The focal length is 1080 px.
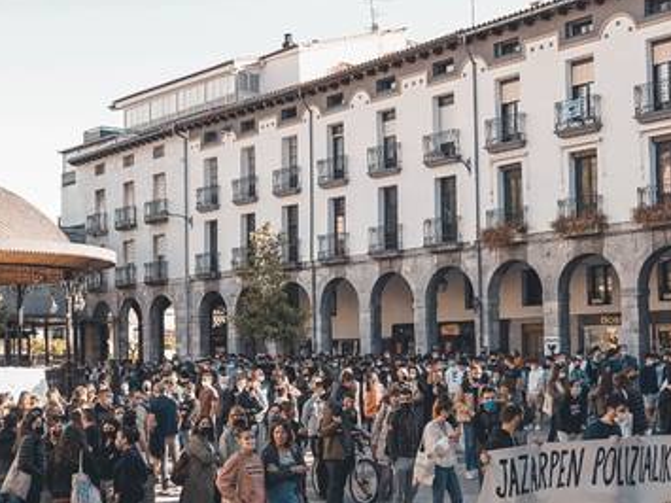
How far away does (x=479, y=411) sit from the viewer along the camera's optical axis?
17.9 meters

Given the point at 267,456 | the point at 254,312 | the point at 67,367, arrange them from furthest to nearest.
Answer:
the point at 254,312, the point at 67,367, the point at 267,456

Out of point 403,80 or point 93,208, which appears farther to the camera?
point 93,208

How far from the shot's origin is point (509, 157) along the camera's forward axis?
122 ft

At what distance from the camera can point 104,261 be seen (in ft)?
101

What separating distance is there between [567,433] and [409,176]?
862 inches

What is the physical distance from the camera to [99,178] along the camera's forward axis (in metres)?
58.4

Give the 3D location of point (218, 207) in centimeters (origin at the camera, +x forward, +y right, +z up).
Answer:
(4980, -544, 206)

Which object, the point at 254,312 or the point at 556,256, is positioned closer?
the point at 556,256

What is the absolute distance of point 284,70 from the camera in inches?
2028

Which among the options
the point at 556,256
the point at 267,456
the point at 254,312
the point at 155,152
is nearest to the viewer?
the point at 267,456

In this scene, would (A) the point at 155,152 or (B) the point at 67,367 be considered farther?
(A) the point at 155,152

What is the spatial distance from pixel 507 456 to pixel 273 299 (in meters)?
32.7

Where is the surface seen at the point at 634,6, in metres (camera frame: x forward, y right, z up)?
(33.73, 9.17, 7.53)

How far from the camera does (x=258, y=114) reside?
157ft

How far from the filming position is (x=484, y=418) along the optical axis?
18.1 meters

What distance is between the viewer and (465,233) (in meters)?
38.5

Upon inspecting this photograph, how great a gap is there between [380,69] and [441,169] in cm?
528

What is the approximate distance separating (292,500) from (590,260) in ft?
92.5

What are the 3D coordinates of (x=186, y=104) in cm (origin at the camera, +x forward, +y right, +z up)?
(5652, -787, 772)

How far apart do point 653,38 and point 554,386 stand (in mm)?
17157

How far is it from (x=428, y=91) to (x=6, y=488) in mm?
30401

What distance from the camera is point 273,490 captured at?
1058 cm
